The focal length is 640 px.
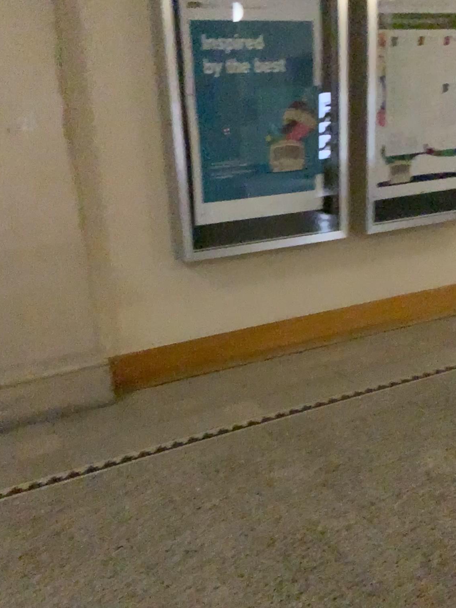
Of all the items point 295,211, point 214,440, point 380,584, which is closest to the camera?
point 380,584

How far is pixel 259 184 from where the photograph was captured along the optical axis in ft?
12.2

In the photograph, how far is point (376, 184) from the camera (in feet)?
13.4

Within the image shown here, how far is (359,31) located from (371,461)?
2.52 m

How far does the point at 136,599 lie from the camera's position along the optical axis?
204cm

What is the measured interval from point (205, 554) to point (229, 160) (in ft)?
7.11

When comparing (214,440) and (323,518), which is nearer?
(323,518)

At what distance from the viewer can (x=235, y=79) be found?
349cm

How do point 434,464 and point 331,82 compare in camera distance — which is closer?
point 434,464

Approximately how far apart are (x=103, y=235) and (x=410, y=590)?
7.52 feet

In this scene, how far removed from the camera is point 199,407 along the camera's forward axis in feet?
11.2

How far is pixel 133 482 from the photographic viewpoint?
2.73 m

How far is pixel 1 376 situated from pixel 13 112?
130 centimetres

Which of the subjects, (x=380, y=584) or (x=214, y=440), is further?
(x=214, y=440)

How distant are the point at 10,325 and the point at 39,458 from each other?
0.70 metres

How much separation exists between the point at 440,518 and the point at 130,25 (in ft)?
8.90

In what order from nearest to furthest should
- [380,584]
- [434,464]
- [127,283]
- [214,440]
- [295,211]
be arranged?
[380,584] → [434,464] → [214,440] → [127,283] → [295,211]

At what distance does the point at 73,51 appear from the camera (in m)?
3.10

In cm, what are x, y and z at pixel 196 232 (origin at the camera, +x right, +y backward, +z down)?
(-18, -361, -40)

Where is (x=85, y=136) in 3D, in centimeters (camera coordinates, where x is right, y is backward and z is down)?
(-72, -326, -85)

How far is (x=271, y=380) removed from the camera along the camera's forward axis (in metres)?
3.70

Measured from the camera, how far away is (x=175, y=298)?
12.2 ft

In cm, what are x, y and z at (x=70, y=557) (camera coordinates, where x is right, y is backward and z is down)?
(-56, -227, 90)
